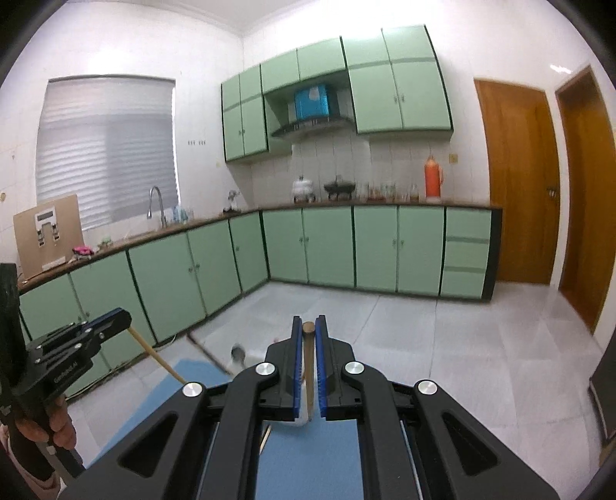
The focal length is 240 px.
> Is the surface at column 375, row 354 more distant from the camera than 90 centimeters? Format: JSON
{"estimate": true}
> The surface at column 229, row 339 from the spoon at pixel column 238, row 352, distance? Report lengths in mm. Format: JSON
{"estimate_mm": 1256}
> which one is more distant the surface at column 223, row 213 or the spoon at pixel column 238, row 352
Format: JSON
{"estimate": "surface at column 223, row 213"}
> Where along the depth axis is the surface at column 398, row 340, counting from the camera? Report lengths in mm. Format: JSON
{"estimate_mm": 1358}
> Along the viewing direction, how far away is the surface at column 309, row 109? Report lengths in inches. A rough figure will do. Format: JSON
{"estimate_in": 77}
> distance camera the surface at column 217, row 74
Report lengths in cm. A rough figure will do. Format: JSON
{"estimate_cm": 207}
